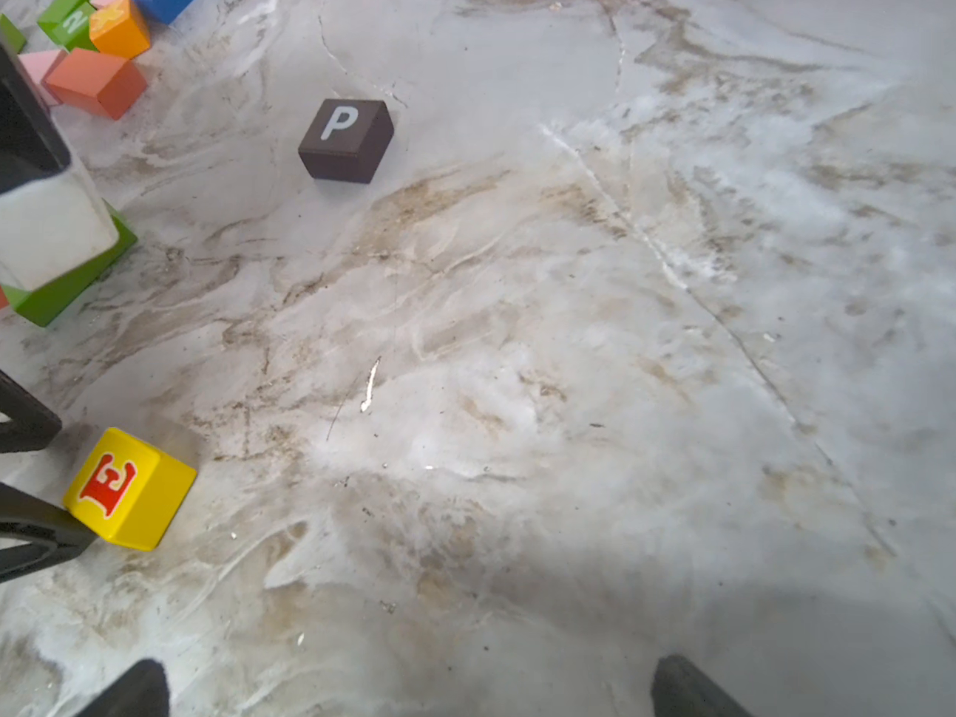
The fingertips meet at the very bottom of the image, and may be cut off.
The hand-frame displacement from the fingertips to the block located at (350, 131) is 27 millimeters to the left, 89 millimeters up and 164 millimeters forward.
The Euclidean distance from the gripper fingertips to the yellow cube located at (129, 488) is 115 millimeters.
